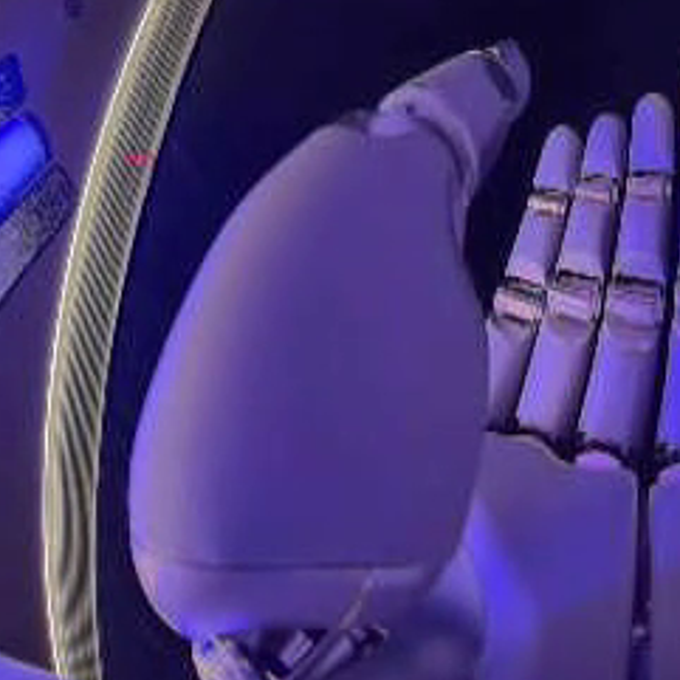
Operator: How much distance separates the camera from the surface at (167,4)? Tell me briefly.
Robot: In camera coordinates, the surface at (167,4) has a depth of 1.37 m.
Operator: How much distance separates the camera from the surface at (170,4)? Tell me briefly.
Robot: In camera coordinates, the surface at (170,4) has a depth of 1.38 m.
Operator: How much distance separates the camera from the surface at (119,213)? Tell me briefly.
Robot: In camera coordinates, the surface at (119,213) has a depth of 1.41 m.
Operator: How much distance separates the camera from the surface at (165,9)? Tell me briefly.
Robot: In camera coordinates, the surface at (165,9) has a depth of 1.37 m.
